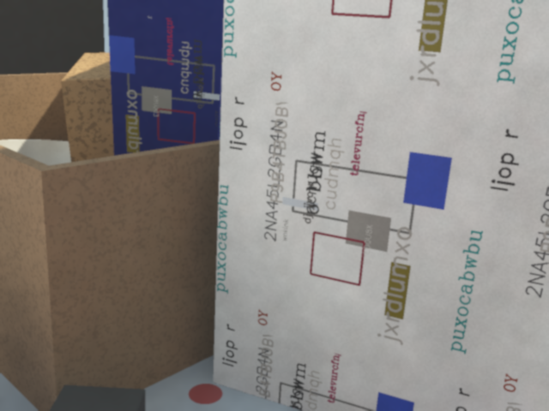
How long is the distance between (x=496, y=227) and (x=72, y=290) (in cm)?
17.5

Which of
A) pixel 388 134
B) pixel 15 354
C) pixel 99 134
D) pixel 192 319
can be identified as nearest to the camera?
pixel 388 134

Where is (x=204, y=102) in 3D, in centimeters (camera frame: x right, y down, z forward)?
(-3.8, -5.6, 31.9)

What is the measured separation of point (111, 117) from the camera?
369 mm

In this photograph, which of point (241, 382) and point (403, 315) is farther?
point (241, 382)

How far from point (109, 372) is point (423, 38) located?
0.661 ft

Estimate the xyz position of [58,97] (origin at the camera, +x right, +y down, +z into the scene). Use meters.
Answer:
(-0.195, -0.098, 0.535)

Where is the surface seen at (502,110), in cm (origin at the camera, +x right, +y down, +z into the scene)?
(8.3, -3.4, 21.5)

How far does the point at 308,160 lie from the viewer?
0.250 m

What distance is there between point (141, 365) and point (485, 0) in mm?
222

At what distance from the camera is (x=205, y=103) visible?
0.319 metres

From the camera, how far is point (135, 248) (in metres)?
0.270

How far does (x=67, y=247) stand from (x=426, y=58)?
0.161m

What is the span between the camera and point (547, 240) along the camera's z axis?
8.69 inches

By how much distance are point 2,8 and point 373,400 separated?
93.9 centimetres

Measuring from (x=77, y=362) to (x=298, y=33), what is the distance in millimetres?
171

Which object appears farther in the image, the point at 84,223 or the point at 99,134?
the point at 99,134

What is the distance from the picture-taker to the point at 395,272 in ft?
0.814

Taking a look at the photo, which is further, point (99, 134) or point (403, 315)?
point (99, 134)

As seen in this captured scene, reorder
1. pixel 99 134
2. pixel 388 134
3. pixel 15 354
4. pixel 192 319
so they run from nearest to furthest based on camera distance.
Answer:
pixel 388 134, pixel 15 354, pixel 192 319, pixel 99 134

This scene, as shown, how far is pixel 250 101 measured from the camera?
254 mm

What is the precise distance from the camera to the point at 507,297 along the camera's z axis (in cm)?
23.2

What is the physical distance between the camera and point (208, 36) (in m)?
0.302
